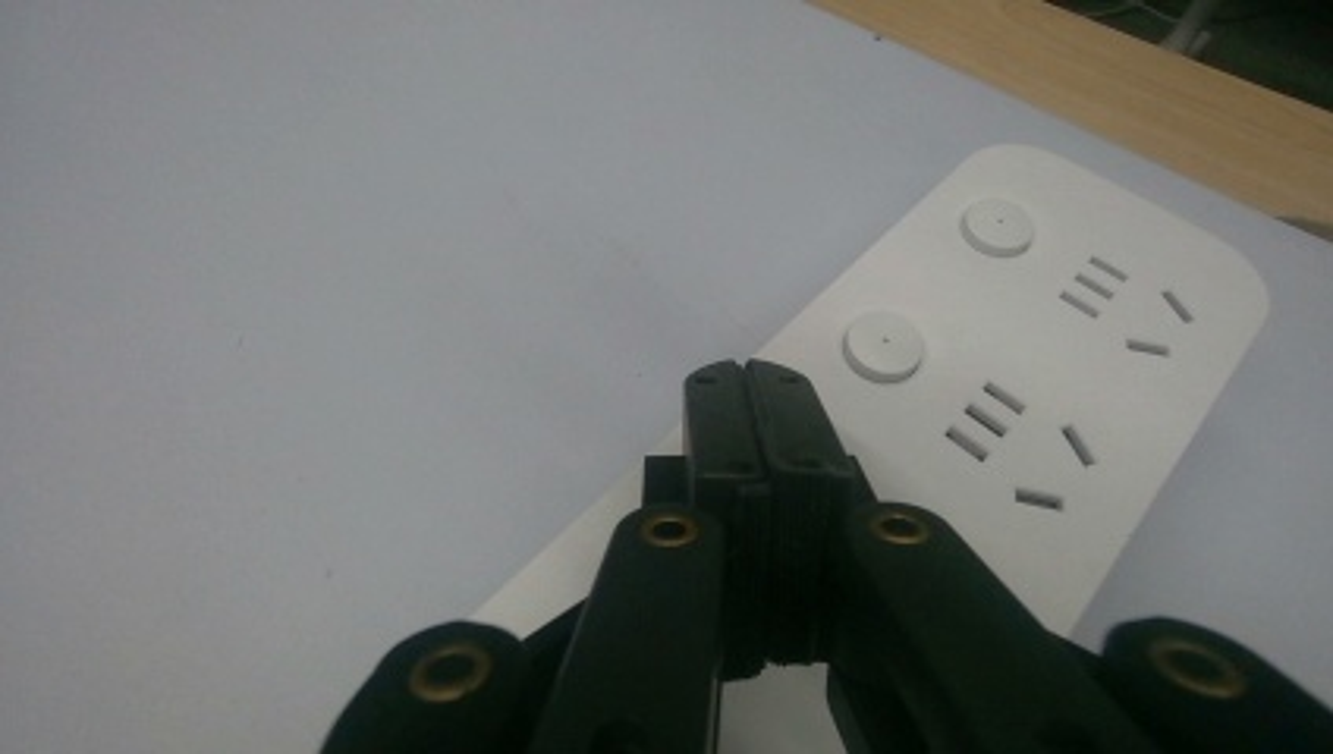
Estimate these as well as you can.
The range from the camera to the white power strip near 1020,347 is thirteen centimetres.
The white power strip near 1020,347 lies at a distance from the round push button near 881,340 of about three centimetres.
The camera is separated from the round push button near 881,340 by thirteen centimetres.
